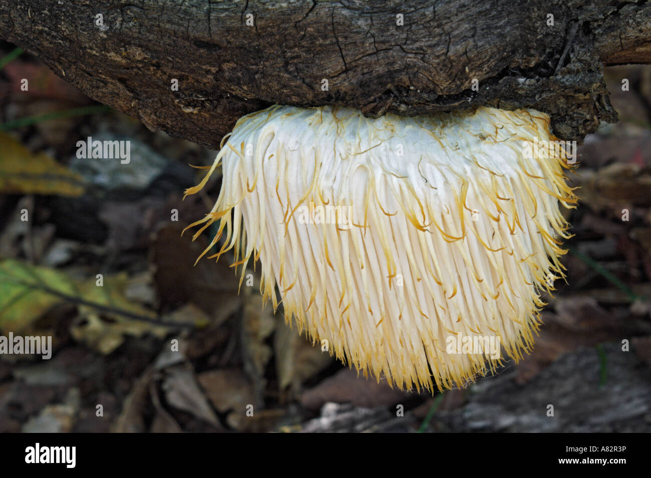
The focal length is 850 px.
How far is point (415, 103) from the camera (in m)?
0.327
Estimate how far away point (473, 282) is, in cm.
34.1
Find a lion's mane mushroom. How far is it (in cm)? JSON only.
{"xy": [397, 232], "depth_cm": 33.1}
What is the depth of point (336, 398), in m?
0.481
